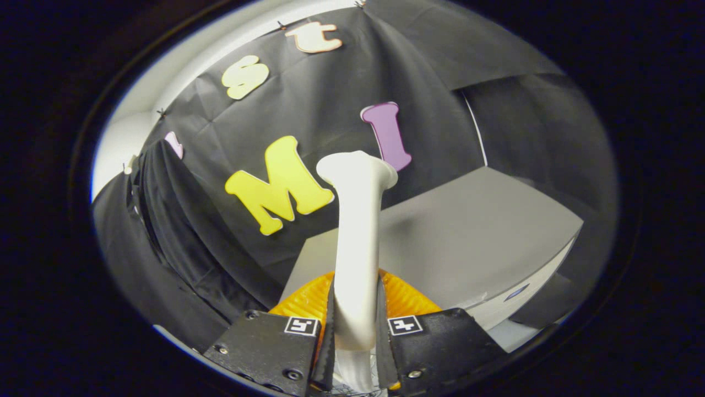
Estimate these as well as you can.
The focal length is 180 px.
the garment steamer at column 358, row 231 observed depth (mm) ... 133
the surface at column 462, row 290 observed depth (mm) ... 161
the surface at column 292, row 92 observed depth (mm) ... 461
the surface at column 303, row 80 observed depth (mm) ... 442
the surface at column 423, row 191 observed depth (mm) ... 638
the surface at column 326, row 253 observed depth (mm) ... 388
